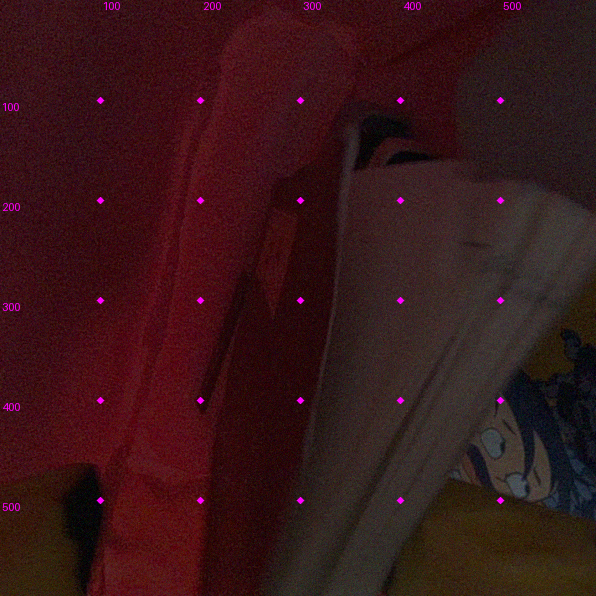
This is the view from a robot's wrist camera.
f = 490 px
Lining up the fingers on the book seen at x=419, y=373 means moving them 2.5 cm to the right and 3.5 cm up.
